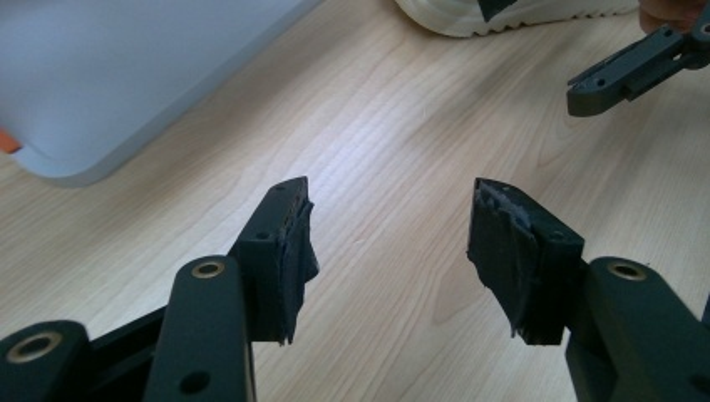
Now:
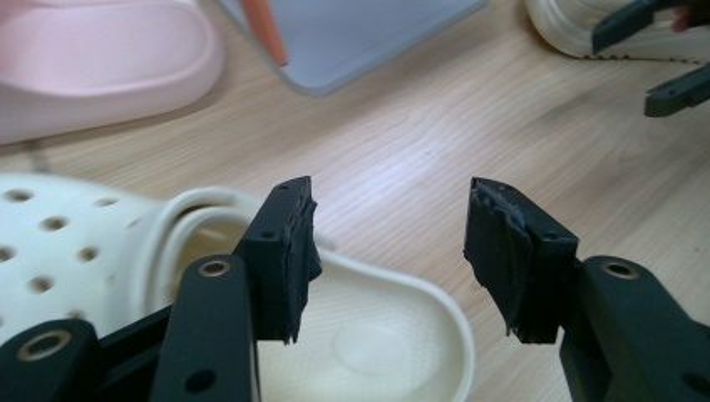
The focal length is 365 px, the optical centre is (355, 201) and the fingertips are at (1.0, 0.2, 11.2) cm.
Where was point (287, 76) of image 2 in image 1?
[23, 166]
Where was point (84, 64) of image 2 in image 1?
out of view
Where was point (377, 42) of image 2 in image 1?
[176, 78]
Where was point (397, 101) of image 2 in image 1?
[221, 158]
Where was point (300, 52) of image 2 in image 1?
[47, 125]
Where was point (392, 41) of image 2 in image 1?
[199, 70]
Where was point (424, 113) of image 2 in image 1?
[263, 166]
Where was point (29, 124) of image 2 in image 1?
out of view
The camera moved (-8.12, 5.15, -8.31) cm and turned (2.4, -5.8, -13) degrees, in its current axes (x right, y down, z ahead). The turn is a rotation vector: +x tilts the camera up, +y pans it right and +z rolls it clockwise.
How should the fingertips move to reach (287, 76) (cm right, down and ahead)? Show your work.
In image 1: (23, 166)
Lens distortion: small
Without the rotation = (23, 166) rotated by (-2.4, 5.8, 13) degrees = (100, 120)
Parallax in x = 100 - 287 = -187 px
Pixels from centre = 100 - 355 = -255 px
Depth = (focal length · move right - pixels from centre · move ahead) / parallax = (365 · (-8.12) - (-255) · (-8.31)) / (-187) = (-2963.8 - 2119.05) / (-187) = -5082.85 / (-187) = 27.2 cm
Right of the camera = (x - centre x) · depth / focal length = (287 - 355) · 27.2 / 365 = -5.1 cm
Down from the camera = (y - centre y) · depth / focal length = (76 - 201) · 27.2 / 365 = -9.3 cm
From the fingertips = (right, down, depth) - fingertips = (-5.1, -9.3, 27.2) - (1.0, 0.2, 11.2) = (-6.1, -9.5, 16.0) cm
Between the fingers? no
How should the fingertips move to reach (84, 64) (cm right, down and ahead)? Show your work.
In image 1: out of view, so can't triangulate
Estimated depth ≈ 25.6 cm
Right of the camera ≈ -19.2 cm
Down from the camera ≈ -9.7 cm
From the fingertips = (right, down, depth) - fingertips = (-19.2, -9.7, 25.6) - (1.0, 0.2, 11.2) = (-20.2, -9.9, 14.4) cm
Between the fingers? no
